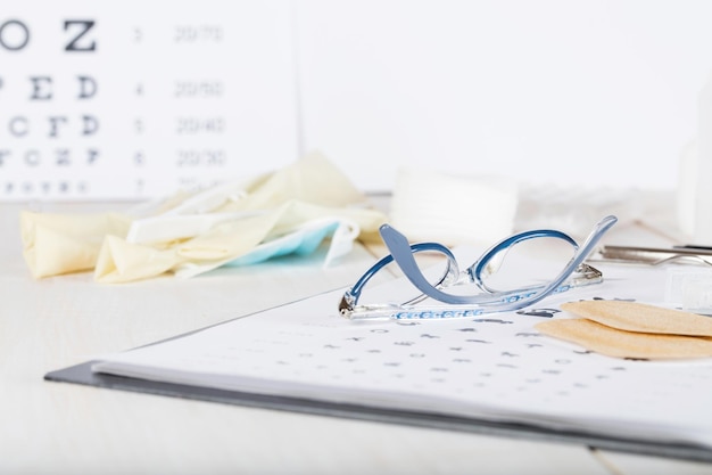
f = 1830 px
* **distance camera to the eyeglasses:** 89.1 cm
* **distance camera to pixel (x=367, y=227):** 117.8 cm
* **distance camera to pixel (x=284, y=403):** 72.2 cm
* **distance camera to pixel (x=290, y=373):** 74.3 cm
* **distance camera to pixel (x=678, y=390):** 72.1 cm
